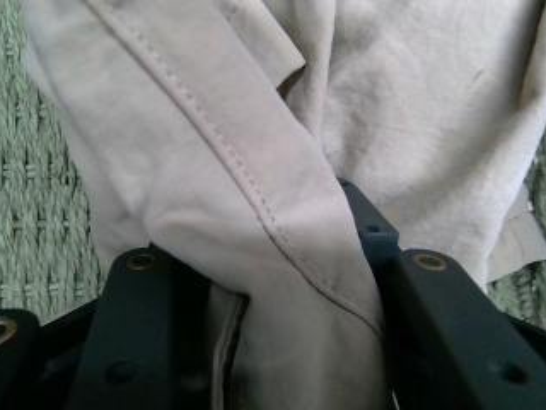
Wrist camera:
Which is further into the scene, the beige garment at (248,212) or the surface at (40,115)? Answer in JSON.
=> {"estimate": "surface at (40,115)"}
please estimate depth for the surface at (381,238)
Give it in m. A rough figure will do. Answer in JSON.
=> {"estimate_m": 0.08}
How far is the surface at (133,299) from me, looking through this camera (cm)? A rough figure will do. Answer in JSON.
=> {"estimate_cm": 6}
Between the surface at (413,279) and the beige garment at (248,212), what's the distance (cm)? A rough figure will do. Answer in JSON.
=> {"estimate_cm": 3}
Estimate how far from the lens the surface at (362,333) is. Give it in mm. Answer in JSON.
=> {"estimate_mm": 74}
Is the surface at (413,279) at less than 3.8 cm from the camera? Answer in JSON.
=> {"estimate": false}
